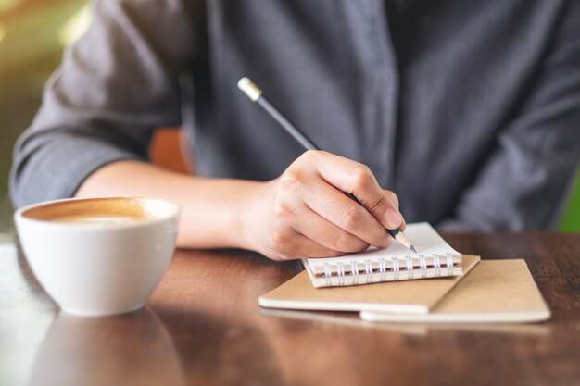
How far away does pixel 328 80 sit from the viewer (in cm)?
125

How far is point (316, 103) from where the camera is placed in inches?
49.8

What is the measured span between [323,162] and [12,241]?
46 centimetres

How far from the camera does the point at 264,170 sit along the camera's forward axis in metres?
1.29

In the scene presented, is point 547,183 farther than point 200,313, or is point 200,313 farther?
point 547,183

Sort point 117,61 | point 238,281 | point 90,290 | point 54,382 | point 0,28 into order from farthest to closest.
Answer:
point 0,28, point 117,61, point 238,281, point 90,290, point 54,382

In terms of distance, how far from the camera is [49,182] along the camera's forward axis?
39.5 inches

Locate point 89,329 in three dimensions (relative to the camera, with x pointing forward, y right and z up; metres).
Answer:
(0.60, -0.16, -0.11)

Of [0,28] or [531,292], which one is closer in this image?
[531,292]

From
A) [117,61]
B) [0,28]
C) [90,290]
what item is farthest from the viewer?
[0,28]

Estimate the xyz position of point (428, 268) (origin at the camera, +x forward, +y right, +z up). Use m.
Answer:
(0.68, 0.13, -0.07)

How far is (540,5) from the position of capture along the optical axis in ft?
4.20

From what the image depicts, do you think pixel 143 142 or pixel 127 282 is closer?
pixel 127 282

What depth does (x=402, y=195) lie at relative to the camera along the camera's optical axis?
4.25ft

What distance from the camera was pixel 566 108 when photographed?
131 centimetres

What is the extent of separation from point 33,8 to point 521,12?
1816mm

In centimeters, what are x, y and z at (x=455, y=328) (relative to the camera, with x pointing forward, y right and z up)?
(59, 13, -11)

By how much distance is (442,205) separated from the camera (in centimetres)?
133

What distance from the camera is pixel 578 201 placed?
178 cm

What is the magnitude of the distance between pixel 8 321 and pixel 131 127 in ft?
1.93

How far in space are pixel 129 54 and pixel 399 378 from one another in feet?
2.69

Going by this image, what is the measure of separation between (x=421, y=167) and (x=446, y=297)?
0.67 meters

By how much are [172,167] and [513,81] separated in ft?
3.57
